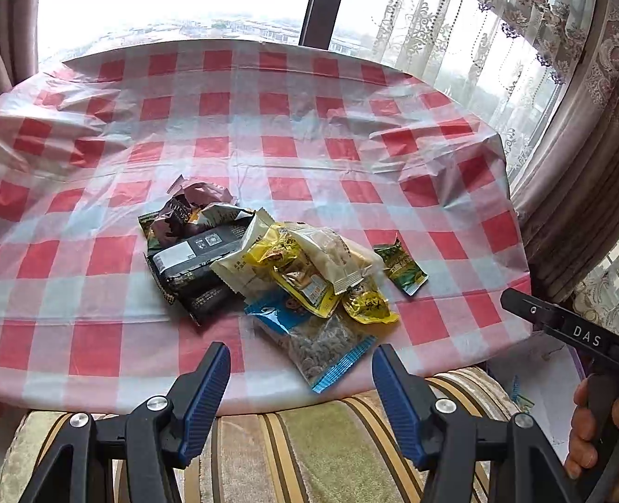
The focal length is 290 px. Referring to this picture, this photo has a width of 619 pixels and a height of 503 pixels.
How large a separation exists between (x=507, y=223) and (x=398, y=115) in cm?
29.2

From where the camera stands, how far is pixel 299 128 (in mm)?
488

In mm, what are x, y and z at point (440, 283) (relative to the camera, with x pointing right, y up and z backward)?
(168, -39, -339)

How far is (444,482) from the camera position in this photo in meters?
0.043

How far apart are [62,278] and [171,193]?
16.5cm

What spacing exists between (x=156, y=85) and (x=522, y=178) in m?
1.361

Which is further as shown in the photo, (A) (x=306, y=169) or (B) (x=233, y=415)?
(A) (x=306, y=169)

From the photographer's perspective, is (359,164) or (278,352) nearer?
(278,352)

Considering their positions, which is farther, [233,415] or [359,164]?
[359,164]

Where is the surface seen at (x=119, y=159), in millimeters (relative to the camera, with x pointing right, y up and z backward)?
(-305, 156, -375)

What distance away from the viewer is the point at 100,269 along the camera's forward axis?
247mm

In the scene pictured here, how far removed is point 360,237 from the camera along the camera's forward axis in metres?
0.361

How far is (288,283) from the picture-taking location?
23.7 cm

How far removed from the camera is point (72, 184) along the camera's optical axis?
0.320m

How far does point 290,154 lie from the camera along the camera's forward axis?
0.454 metres

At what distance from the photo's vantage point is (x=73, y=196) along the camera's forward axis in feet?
0.996

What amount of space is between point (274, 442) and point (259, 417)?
3.8cm

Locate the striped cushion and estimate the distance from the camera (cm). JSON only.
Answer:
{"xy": [333, 464], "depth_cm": 13.4}
